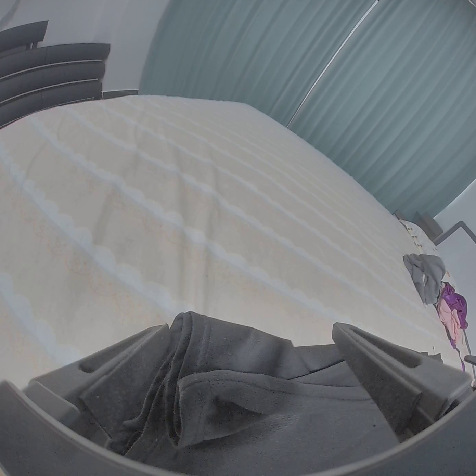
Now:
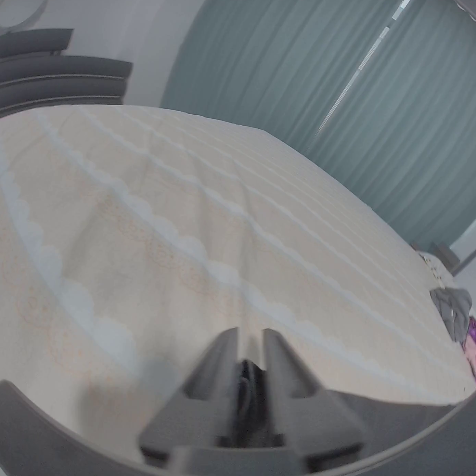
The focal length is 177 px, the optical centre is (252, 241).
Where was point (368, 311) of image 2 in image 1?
[317, 265]
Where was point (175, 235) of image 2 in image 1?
[161, 212]
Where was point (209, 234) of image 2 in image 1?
[186, 209]
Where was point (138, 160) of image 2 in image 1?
[128, 156]
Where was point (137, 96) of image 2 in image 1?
[116, 76]
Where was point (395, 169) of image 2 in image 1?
[379, 140]
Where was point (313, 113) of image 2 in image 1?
[297, 84]
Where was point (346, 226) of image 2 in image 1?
[314, 196]
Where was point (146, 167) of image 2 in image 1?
[135, 161]
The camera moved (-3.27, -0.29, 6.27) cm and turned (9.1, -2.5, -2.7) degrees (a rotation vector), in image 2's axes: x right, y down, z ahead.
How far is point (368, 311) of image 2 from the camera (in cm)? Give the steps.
Match in image 1: (317, 265)
Lens distortion: too large to triangulate
Depth by eye ≈ 18.2 cm
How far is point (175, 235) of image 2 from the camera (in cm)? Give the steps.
Match in image 1: (161, 212)
Lens distortion: too large to triangulate
Depth by eye ≈ 12.5 cm
